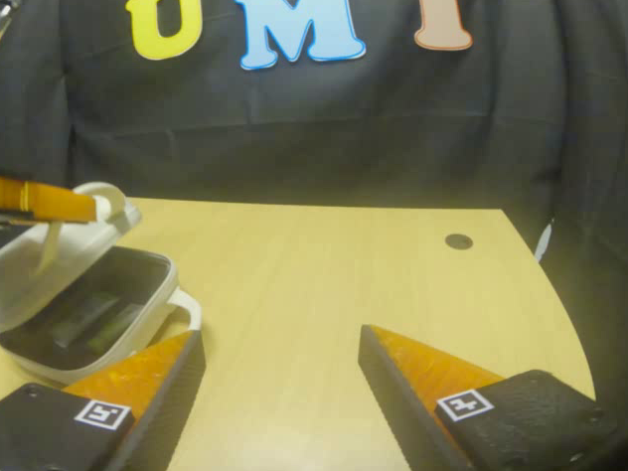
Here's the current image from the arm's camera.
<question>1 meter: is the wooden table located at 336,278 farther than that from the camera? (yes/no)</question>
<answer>no</answer>
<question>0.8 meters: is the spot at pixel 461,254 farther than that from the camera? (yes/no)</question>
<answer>no</answer>
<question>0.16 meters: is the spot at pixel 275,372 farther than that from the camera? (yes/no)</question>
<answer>yes</answer>
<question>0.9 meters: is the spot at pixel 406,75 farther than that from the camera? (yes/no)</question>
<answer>no</answer>
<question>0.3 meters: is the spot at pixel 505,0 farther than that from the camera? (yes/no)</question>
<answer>yes</answer>
